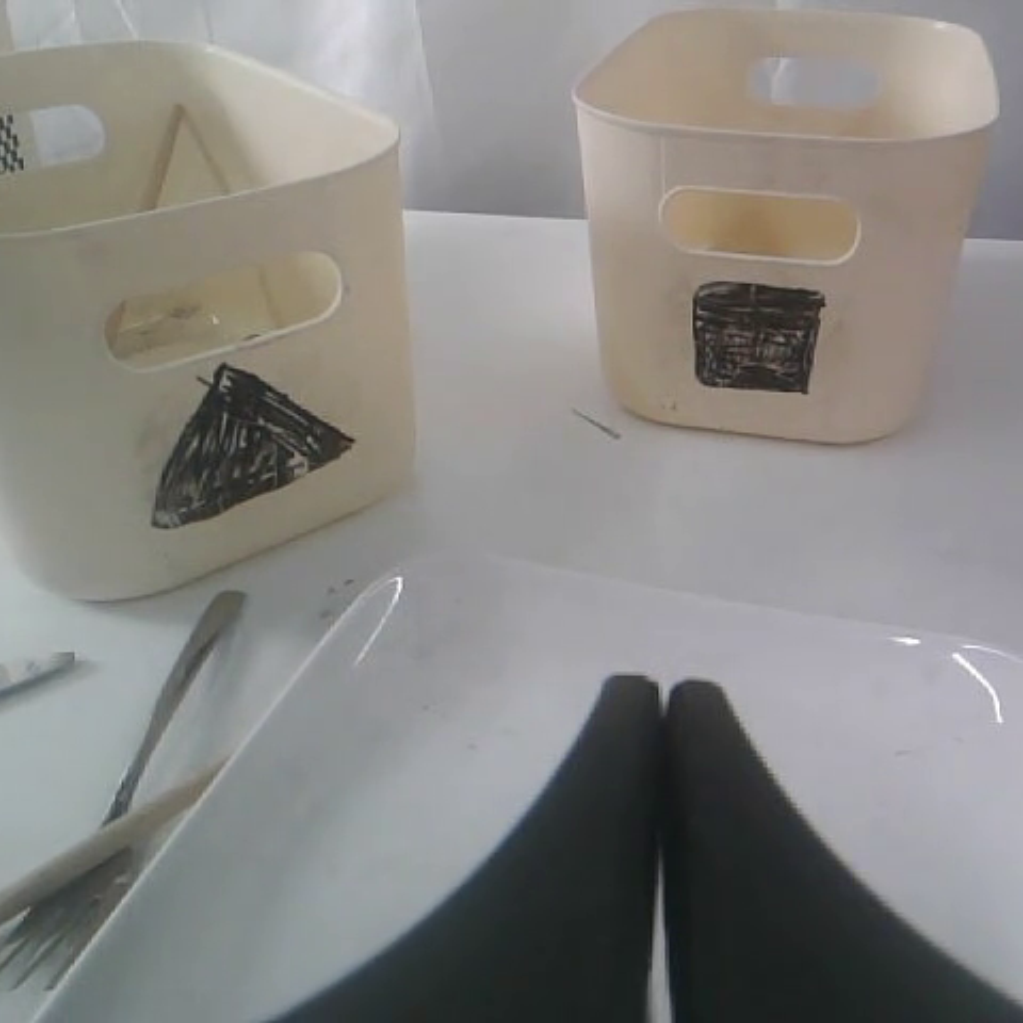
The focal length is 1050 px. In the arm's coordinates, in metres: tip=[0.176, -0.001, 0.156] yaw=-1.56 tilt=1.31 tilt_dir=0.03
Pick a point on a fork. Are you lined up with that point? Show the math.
Fork: at (65, 917)
Where the gripper would land if it went straight down: below the picture
Gap right in the picture ≈ -0.177 m
Gap up in the picture ≈ 0.097 m
Picture right, in the arm's axes = (cos(yaw), sin(yaw)) = (cos(-1.56), sin(-1.56)) = (0.011, -1.000)
Picture up, in the arm's axes = (-sin(yaw), cos(yaw)) = (1.000, 0.011)
Move = gap right × picture right + gap up × picture up = -0.177 × (0.011, -1.000) + 0.097 × (1.000, 0.011) = (0.095, 0.178) m
Target = tip + move = (0.176, -0.001) + (0.095, 0.178) = (0.271, 0.177) m
Distance to move = √(0.095² + 0.178²) = 0.202 m
Lined up (within 0.02 m)? 0.202 ≥ 0.02, so no
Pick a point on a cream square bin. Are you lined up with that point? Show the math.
Cream square bin: at (757, 339)
Where the gripper would land if it went straight down: below the picture
Gap right in the picture ≈ 0.043 m
Gap up in the picture ≈ 0.360 m
Picture right, in the arm's axes = (cos(yaw), sin(yaw)) = (cos(-1.56), sin(-1.56)) = (0.011, -1.000)
Picture up, in the arm's axes = (-sin(yaw), cos(yaw)) = (1.000, 0.011)
Move = gap right × picture right + gap up × picture up = 0.043 × (0.011, -1.000) + 0.360 × (1.000, 0.011) = (0.360, -0.039) m
Target = tip + move = (0.176, -0.001) + (0.360, -0.039) = (0.536, -0.040) m
Distance to move = √(0.360² + (-0.039)²) = 0.362 m
Lined up (within 0.02 m)? 0.362 ≥ 0.02, so no
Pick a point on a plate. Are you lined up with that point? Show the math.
Plate: at (928, 751)
Where the gripper would land if it went straight down: below the picture
Gap right in the picture ≈ 0.087 m
Gap up in the picture ≈ 0.158 m
Picture right, in the arm's axes = (cos(yaw), sin(yaw)) = (cos(-1.56), sin(-1.56)) = (0.011, -1.000)
Picture up, in the arm's axes = (-sin(yaw), cos(yaw)) = (1.000, 0.011)
Move = gap right × picture right + gap up × picture up = 0.087 × (0.011, -1.000) + 0.158 × (1.000, 0.011) = (0.159, -0.085) m
Target = tip + move = (0.176, -0.001) + (0.159, -0.085) = (0.335, -0.086) m
Distance to move = √(0.159² + (-0.085)²) = 0.180 m
Lined up (within 0.02 m)? 0.180 ≥ 0.02, so no
